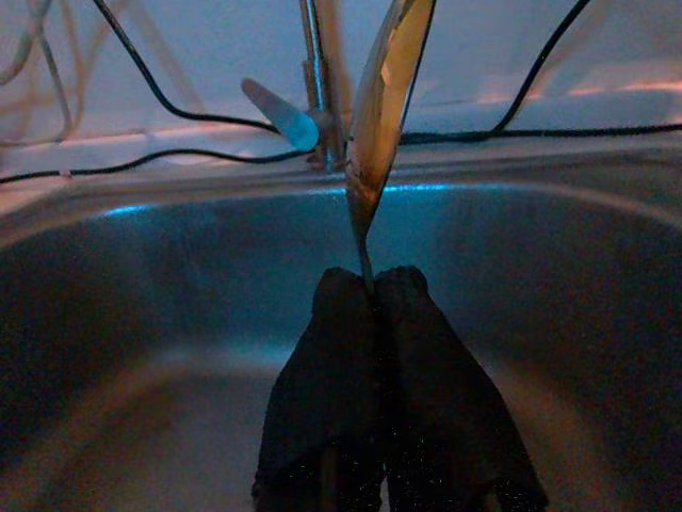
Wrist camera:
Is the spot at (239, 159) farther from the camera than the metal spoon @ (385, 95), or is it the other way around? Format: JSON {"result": "spot at (239, 159)"}
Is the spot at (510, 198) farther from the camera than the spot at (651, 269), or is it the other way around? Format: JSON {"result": "spot at (510, 198)"}
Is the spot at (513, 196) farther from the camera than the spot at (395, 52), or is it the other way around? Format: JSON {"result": "spot at (513, 196)"}
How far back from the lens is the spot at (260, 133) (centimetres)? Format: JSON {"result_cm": 40.0}
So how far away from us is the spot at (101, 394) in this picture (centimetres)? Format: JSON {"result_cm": 36.6}
